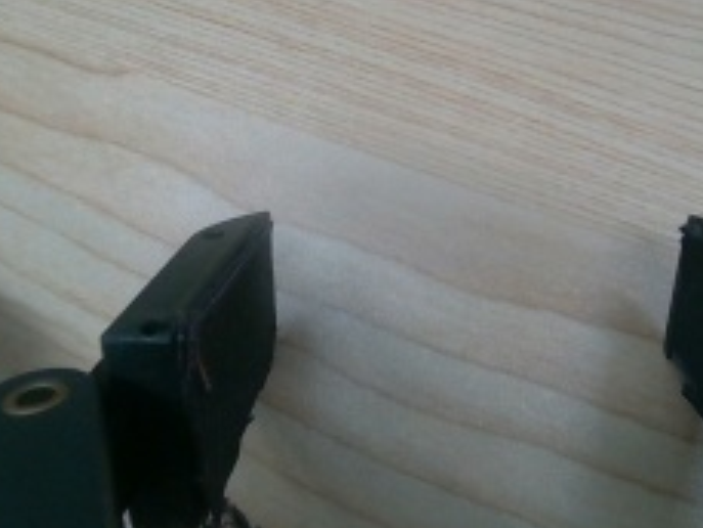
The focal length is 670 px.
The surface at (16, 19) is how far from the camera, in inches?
It's roughly 5.8 inches from the lens.
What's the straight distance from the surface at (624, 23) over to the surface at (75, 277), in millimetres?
Just about 119 millimetres.
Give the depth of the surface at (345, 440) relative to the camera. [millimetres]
102 millimetres or so.
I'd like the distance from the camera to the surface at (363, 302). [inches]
I'd estimate 4.4 inches.
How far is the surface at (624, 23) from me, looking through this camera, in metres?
I'd estimate 0.136 metres.
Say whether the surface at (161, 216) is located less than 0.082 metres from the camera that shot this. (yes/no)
No
